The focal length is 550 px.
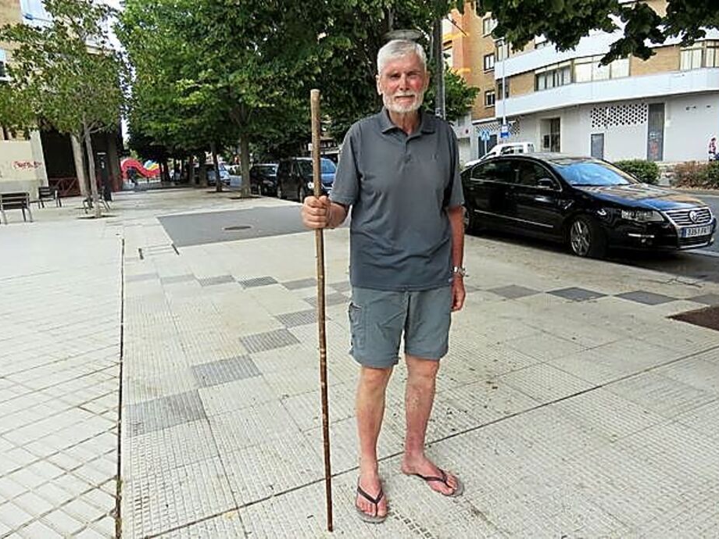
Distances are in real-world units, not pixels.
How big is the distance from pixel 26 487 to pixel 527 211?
7.54 metres

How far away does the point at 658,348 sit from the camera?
404 cm

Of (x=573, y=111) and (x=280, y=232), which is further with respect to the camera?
(x=573, y=111)

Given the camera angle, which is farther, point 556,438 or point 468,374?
point 468,374

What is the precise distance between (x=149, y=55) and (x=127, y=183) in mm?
36683

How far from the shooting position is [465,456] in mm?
2732

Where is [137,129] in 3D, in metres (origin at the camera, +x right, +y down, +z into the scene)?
(-11.19, -7.09, 28.03)

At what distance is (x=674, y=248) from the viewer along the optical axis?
699 centimetres

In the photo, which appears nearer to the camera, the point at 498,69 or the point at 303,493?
the point at 303,493

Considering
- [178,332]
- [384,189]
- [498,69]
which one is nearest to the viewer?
[384,189]

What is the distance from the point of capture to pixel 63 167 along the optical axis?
2998cm

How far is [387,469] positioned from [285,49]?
6376 mm

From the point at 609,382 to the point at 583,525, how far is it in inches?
58.0

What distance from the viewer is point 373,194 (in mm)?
2248

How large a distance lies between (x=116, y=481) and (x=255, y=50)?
21.4ft

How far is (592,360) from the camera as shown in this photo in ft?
12.6

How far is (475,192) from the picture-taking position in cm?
975

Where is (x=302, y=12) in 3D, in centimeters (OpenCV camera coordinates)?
(-74, -331, 714)

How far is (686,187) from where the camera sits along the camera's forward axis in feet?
59.9

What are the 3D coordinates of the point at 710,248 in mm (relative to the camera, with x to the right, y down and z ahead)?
(5254, -310, 8229)

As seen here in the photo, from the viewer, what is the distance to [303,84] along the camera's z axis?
25.3 ft

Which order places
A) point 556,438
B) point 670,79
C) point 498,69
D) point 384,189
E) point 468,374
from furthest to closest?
point 498,69 → point 670,79 → point 468,374 → point 556,438 → point 384,189

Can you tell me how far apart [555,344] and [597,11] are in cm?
318
